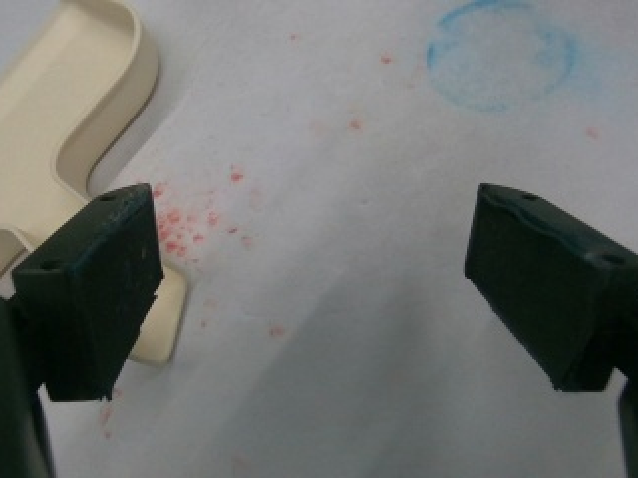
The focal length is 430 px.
Does the camera see the surface at (345,70) from a shorter distance than the surface at (587,68)? Return a boolean. false
Estimate depth: the surface at (487,447). Close to 10.9 centimetres.
In this picture, how far from the camera is the surface at (413,176)? I'd estimate 14.0 centimetres.
Along the viewing direction, how far away is the surface at (433,345)? Maybe 12.0 centimetres.
